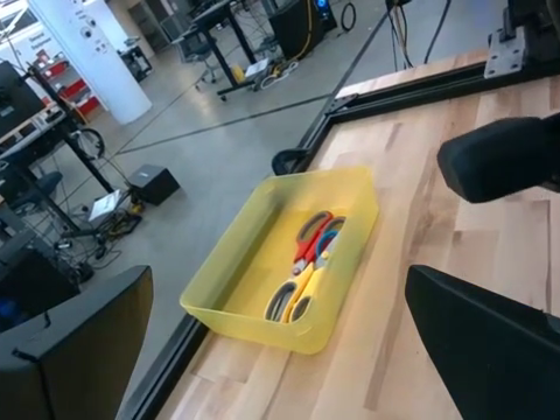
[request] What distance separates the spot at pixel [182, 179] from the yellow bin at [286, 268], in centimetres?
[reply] Close to 314.2 centimetres.
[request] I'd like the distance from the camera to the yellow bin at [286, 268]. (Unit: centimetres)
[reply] It's 53.2 centimetres away.
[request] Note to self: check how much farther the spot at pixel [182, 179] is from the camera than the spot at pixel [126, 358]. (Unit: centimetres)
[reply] The spot at pixel [182, 179] sits 342.4 centimetres further back.
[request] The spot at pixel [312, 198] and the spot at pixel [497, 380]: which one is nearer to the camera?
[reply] The spot at pixel [497, 380], I think.
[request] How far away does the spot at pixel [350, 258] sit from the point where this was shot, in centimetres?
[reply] The camera is 46.4 centimetres from the spot at pixel [350, 258].
